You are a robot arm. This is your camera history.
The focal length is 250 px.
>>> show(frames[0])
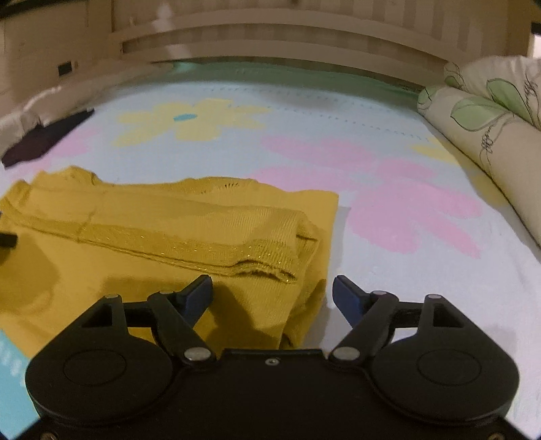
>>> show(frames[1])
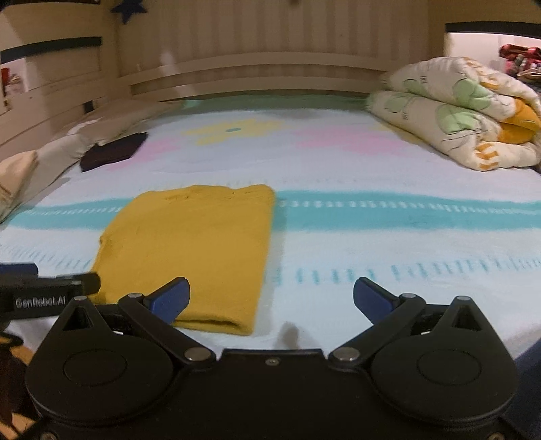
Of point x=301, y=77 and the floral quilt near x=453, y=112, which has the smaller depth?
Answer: The floral quilt near x=453, y=112.
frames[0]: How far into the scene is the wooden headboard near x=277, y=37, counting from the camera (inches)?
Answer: 29.3 inches.
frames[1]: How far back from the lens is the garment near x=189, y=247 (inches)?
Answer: 9.2 inches.
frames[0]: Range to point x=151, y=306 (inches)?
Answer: 3.2 inches.
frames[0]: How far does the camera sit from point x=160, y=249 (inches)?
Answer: 6.3 inches.
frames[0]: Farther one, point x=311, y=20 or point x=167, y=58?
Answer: Point x=167, y=58.
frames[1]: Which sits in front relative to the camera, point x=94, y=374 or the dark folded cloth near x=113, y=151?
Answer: Point x=94, y=374.
